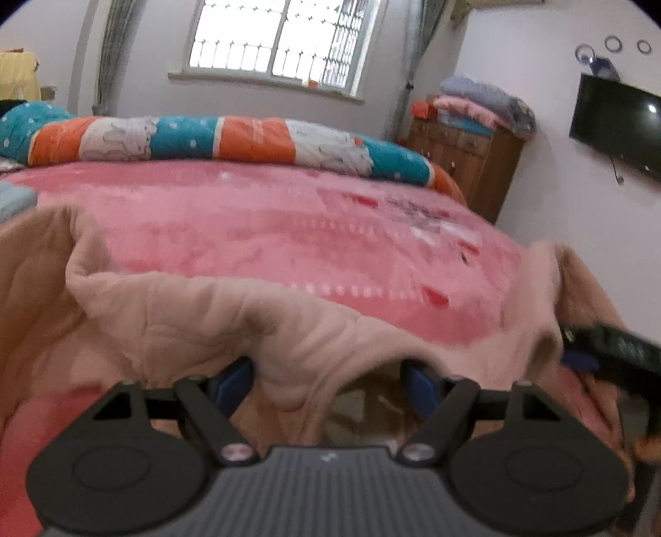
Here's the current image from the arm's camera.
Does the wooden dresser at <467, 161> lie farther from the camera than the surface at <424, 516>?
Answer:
yes
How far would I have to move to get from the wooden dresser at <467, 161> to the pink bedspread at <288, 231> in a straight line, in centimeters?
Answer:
around 146.7 centimeters
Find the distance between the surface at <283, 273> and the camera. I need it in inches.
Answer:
around 13.9 inches
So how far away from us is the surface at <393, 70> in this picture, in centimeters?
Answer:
around 185.3 centimeters
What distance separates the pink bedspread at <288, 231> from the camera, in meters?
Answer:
around 0.453 meters
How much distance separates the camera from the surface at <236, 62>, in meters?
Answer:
around 1.703 meters
